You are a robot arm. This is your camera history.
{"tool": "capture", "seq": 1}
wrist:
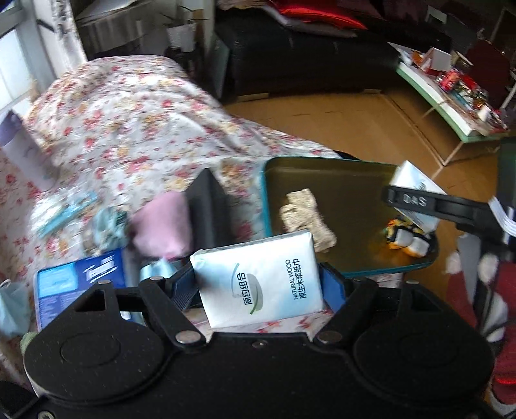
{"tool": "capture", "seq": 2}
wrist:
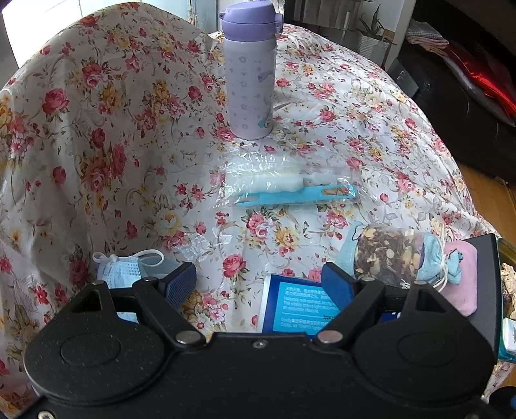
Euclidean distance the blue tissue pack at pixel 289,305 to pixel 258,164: 153 mm.
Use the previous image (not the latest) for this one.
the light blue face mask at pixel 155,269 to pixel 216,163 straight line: 188 mm.
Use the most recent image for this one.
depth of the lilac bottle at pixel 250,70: 234 mm.
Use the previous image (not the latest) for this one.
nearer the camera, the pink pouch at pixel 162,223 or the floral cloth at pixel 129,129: The pink pouch.
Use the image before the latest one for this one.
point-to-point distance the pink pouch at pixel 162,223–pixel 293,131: 849 mm.
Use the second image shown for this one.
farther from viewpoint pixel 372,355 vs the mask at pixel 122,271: The mask at pixel 122,271.
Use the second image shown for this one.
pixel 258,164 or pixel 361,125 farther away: Pixel 361,125.
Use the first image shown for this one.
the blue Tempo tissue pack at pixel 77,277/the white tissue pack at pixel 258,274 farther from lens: The blue Tempo tissue pack.
